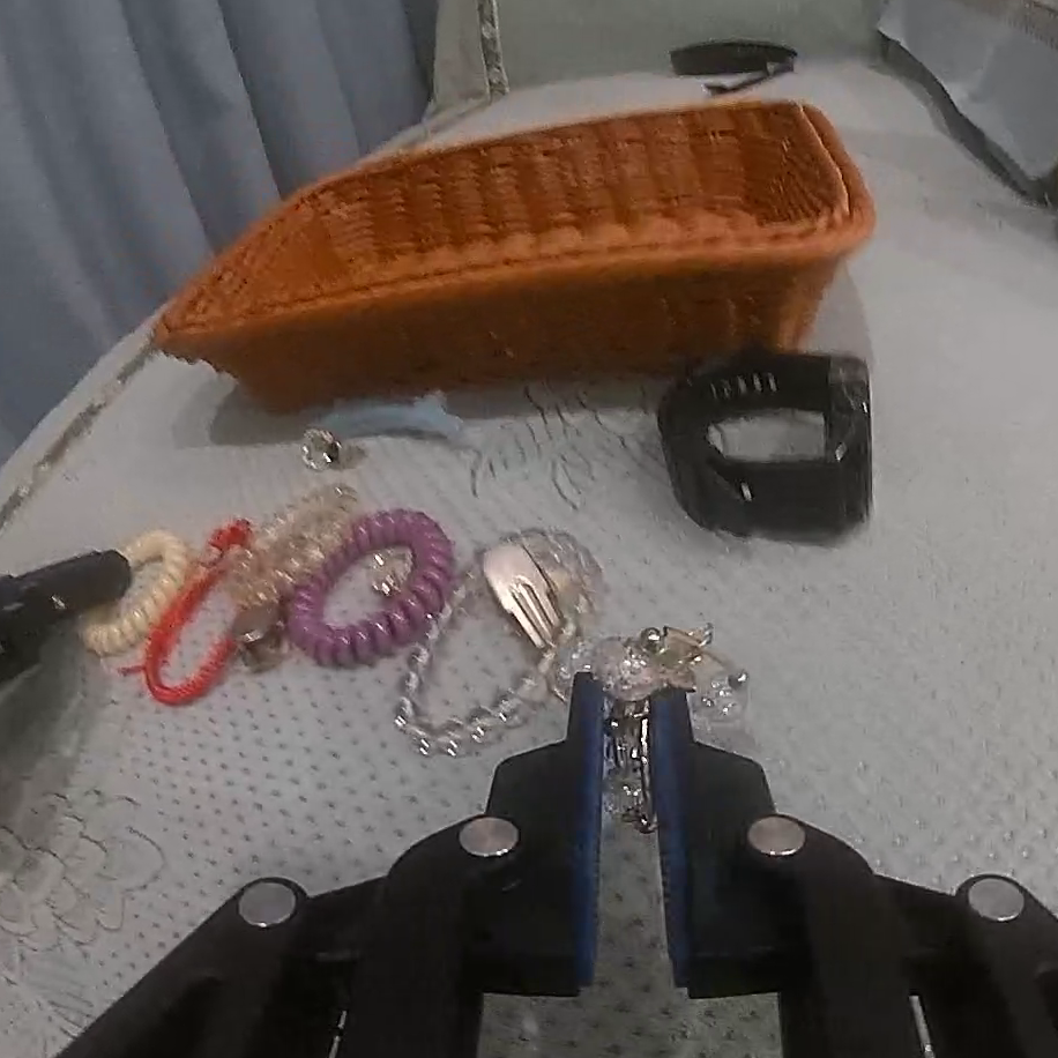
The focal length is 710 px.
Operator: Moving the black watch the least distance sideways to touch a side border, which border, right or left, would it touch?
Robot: right
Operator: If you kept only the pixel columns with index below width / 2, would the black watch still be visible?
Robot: no
